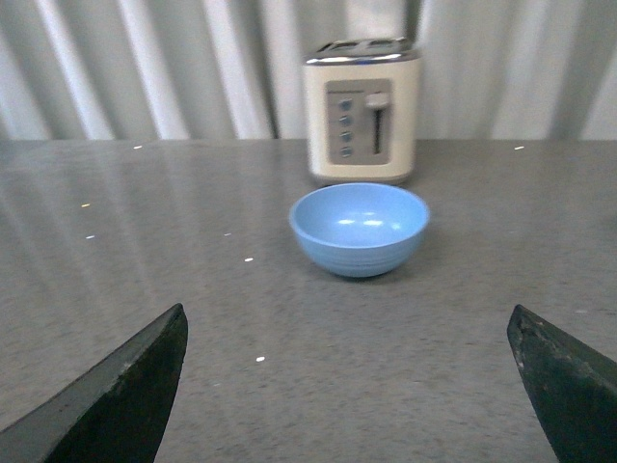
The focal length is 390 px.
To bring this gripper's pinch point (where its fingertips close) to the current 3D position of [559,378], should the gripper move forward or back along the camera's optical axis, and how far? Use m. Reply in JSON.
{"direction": "back", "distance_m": 0.021}

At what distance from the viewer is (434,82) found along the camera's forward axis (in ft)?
2.262

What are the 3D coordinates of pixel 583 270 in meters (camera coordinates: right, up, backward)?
(0.266, -0.032, -0.368)

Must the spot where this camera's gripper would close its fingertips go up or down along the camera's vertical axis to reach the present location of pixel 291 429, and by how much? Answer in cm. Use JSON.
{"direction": "down", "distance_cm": 10.3}

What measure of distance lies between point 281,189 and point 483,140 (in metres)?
0.421

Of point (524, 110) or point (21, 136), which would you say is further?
point (21, 136)

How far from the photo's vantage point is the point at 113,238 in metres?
0.487

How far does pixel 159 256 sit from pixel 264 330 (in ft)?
0.610

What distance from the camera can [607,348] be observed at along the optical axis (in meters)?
0.286

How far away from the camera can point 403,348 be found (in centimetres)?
29.9

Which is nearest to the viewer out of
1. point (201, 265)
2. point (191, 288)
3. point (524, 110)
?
point (191, 288)

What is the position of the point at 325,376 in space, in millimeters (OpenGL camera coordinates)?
(13, -102, -281)

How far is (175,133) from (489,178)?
2.135 feet

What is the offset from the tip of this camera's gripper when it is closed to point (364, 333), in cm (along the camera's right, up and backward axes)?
(3.8, -5.7, -21.4)

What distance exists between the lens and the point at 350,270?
35.6cm

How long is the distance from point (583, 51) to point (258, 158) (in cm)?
58.2

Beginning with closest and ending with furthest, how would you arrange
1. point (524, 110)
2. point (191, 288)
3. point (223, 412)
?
point (223, 412), point (191, 288), point (524, 110)

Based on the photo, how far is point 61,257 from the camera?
45.6 cm

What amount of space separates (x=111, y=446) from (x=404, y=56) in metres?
0.495

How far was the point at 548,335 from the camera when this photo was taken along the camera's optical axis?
85 mm

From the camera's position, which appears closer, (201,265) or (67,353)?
(67,353)

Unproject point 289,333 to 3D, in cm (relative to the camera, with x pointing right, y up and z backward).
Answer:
(-1.5, -8.0, -32.2)

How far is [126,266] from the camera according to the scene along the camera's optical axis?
429mm

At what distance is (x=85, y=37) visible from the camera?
0.788 metres

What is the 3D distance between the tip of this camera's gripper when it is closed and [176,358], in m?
0.042

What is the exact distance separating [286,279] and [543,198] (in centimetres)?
36.7

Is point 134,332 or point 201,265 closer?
point 134,332
